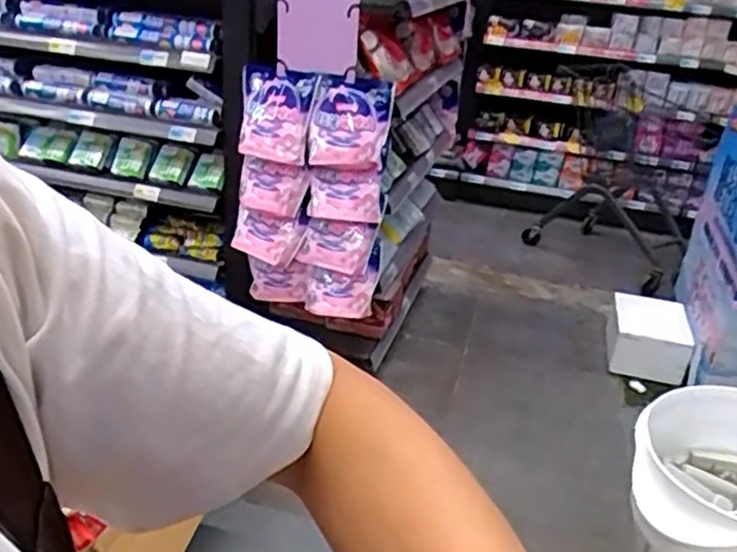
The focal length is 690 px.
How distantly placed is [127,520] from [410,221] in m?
1.899

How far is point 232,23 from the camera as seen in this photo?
178.9 centimetres

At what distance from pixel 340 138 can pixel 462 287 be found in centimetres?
124.5

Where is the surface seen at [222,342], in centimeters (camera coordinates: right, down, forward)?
(-6.2, 2.8, 29.0)

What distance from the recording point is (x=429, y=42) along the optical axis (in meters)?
2.128

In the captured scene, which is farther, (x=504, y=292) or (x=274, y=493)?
(x=504, y=292)

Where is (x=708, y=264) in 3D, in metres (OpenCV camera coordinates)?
(1.104, -0.038, 2.232)

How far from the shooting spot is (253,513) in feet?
5.455

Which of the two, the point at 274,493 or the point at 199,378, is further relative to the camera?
the point at 274,493

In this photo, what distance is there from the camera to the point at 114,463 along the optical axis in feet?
0.934

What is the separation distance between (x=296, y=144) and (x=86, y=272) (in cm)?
156.8

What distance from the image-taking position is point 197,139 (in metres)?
1.954

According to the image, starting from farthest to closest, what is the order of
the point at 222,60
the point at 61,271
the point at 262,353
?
the point at 222,60
the point at 262,353
the point at 61,271

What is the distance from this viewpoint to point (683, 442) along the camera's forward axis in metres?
0.521

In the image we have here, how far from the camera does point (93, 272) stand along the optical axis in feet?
0.833

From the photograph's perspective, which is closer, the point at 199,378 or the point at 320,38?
the point at 199,378

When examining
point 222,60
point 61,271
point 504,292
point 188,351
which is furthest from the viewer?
point 504,292

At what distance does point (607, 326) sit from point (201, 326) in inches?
96.19

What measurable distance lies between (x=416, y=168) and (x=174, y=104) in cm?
75.6

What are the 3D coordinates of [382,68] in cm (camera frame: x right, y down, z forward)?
(3.6, -52.7, 174.5)

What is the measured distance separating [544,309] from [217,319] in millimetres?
2432

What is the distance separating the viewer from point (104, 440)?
268 millimetres

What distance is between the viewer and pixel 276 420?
1.001 feet
